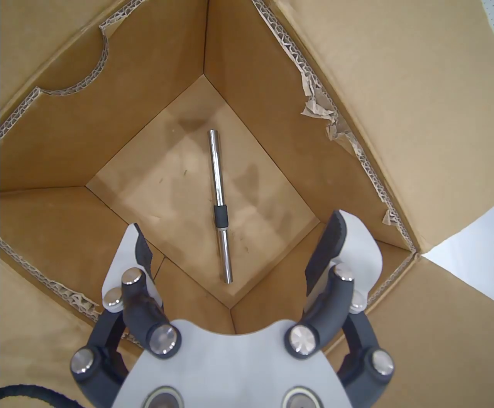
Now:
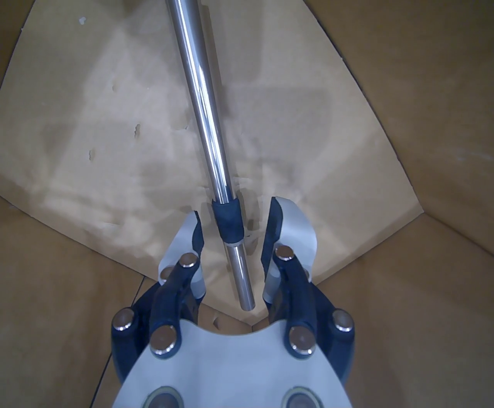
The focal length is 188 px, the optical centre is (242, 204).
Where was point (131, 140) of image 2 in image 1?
[180, 176]
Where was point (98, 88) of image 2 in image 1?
[173, 154]
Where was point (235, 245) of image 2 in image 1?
[224, 229]
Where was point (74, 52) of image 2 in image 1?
[167, 140]
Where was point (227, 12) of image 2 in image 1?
[227, 135]
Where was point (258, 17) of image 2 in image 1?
[237, 137]
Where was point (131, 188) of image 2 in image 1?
[174, 198]
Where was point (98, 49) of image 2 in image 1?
[177, 140]
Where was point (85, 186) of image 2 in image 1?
[151, 195]
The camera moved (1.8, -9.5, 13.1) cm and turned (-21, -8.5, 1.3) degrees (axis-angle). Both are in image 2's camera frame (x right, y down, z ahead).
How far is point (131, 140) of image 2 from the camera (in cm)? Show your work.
Same point in image 1: (180, 176)
Lens distortion: small
With the camera's turn undone = (180, 176) rotated by (21, 8.5, -1.3) degrees = (203, 102)
Disparity in x = 203 - 131 = 72 px
Pixels from centre = 203 - 242 = -39 px
Depth = (focal length * move right - pixels from centre * move ahead) / disparity = (188 * 1.8 - (-39) * 13.1) / 72 = (338.4 - (-510.9)) / 72 = 849.3 / 72 = 11.8 cm
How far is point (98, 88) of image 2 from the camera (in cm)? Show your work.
Same point in image 1: (173, 154)
Lens distortion: too large to triangulate
Estimated depth: about 10.0 cm
